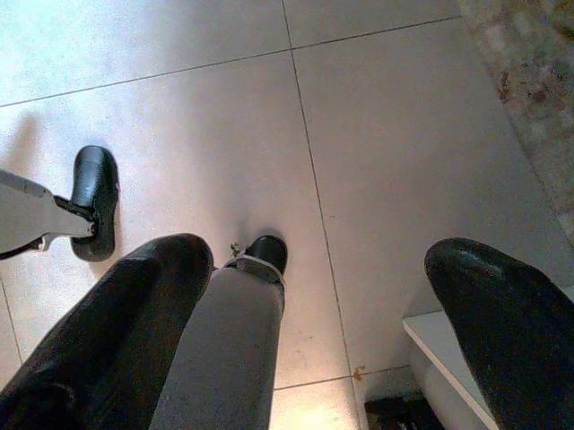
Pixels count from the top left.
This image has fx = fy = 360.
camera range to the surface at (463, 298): 0.085 m
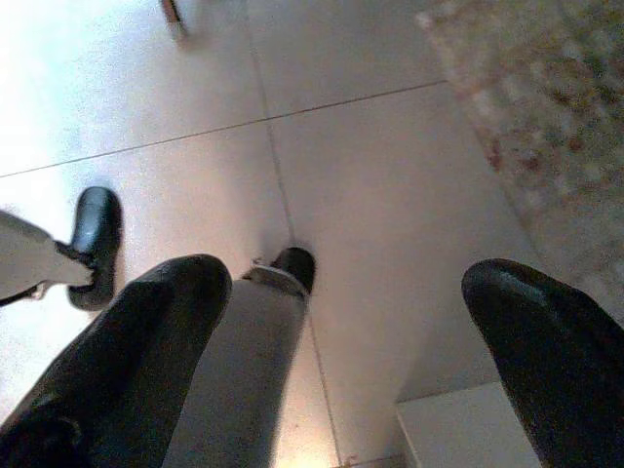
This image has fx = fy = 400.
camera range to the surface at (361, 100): 0.593 m
